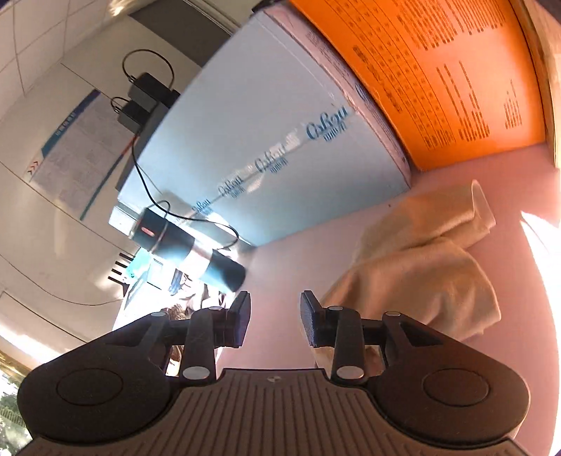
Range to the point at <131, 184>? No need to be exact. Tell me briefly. About 42 cm from the camera.
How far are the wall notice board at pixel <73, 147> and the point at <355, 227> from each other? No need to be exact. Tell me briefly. Roughly 253 cm in a straight line.
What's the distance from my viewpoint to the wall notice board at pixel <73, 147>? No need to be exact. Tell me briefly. Approximately 179 cm.
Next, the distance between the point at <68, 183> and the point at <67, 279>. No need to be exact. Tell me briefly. Roughly 83 cm in a straight line.
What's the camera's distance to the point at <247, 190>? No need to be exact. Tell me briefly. Somewhere near 37 cm.
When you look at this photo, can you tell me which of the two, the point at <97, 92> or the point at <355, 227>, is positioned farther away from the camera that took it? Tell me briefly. The point at <97, 92>, it's more distant.
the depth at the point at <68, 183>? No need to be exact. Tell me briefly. It's about 176 cm away.
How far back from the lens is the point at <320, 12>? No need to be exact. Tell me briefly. It's roughly 18 cm from the lens.
